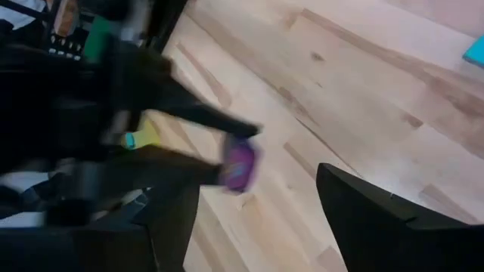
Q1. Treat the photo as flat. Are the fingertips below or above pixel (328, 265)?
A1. above

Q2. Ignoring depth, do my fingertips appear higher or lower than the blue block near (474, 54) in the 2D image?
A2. lower

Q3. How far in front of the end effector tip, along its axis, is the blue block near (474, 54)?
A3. 0.142m

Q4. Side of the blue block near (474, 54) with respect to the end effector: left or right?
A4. right

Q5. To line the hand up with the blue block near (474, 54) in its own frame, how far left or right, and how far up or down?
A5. 0.205m right, 0.046m up

